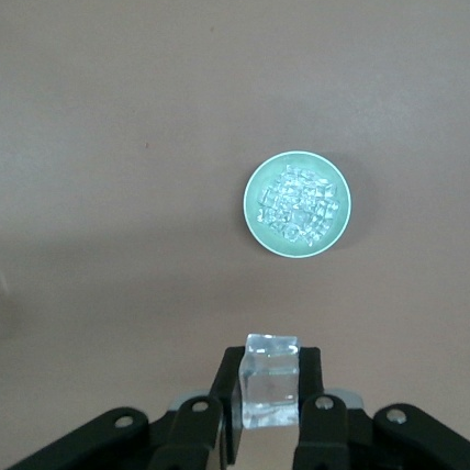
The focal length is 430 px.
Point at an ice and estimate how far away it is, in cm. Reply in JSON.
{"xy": [269, 368], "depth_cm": 13.7}
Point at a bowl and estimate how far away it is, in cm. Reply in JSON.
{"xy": [271, 169], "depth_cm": 54.8}
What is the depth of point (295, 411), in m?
0.13
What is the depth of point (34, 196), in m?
0.58
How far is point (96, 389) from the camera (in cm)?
61.9
